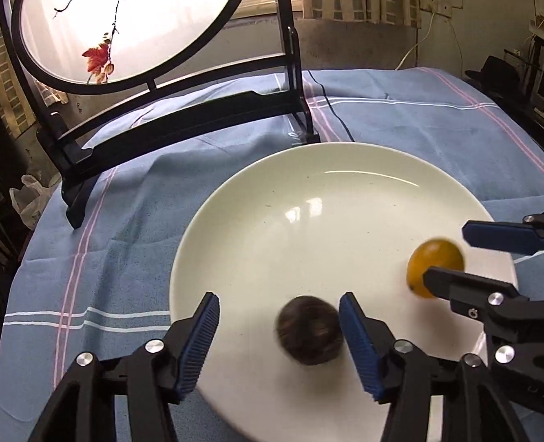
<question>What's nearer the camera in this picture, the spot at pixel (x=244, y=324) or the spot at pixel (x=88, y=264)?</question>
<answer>The spot at pixel (x=244, y=324)</answer>
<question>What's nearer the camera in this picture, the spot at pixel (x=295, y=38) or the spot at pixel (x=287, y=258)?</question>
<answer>The spot at pixel (x=287, y=258)</answer>
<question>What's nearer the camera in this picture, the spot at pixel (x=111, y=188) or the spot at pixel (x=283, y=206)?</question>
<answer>The spot at pixel (x=283, y=206)</answer>
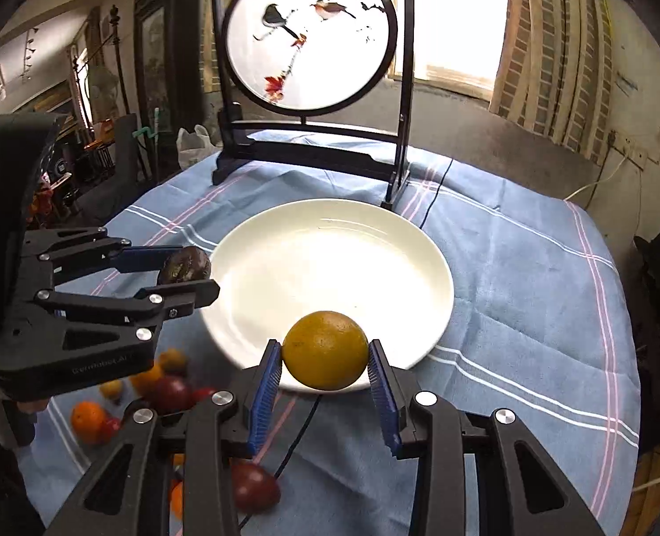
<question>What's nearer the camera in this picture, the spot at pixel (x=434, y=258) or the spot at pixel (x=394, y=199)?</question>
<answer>The spot at pixel (x=434, y=258)</answer>
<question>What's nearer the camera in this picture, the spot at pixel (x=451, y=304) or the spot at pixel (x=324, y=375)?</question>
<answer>The spot at pixel (x=324, y=375)</answer>
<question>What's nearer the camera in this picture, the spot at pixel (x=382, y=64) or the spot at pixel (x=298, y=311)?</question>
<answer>The spot at pixel (x=298, y=311)</answer>
